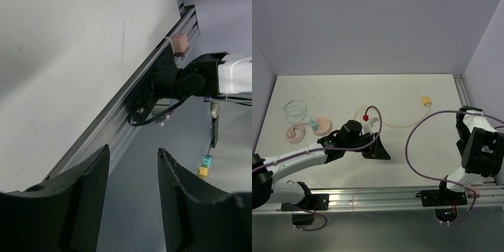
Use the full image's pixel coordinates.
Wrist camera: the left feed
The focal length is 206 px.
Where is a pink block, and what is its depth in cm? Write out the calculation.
Location: (180, 44)
Edges: (177, 33), (182, 57)
Size in the image = √((182 − 177)² + (57 − 33)²) = 25 px
Physical size ≈ 5.9 cm
Distance = focal length × physical size ÷ size in the image = 206 × 5.9 ÷ 25 = 48.6 cm
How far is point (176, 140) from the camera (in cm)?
59.6
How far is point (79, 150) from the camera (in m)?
0.31
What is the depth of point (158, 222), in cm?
57.4
